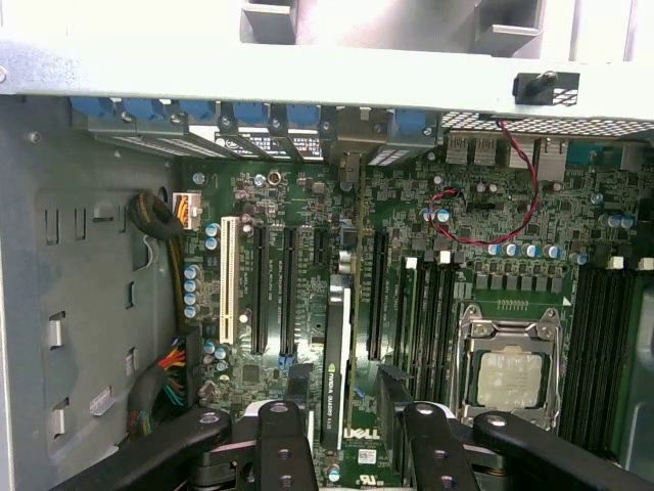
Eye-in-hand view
Along the viewing direction, how far away is the green motherboard seen at x=461, y=204 (cm)? Round it. Return JSON.
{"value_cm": 27}
What's farther from the viewpoint: the thin black rectangular gpu card seen at x=334, y=373 or the surface at x=577, y=224? Return JSON.
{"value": "surface at x=577, y=224"}
Work out how far the surface at x=38, y=230 is from the camera's viewpoint. Measure in cm. Round it. Return JSON.
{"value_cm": 15}
Judging from the image, how far is the thin black rectangular gpu card seen at x=334, y=373 from the green motherboard seen at x=461, y=204 (cm)? Round it. Return JSON.
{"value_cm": 14}
Tell me the distance from the camera to the surface at x=97, y=246. Measure in cm. Round it. Return JSON.
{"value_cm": 19}
What's the 3D distance the surface at x=137, y=223 to the surface at x=536, y=405 (cm)? Round it. Return JSON.
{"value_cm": 29}
Estimate the real-world distance between the surface at x=510, y=465 and the surface at x=97, y=246. Measure in cm. Round it. Return JSON.
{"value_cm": 19}
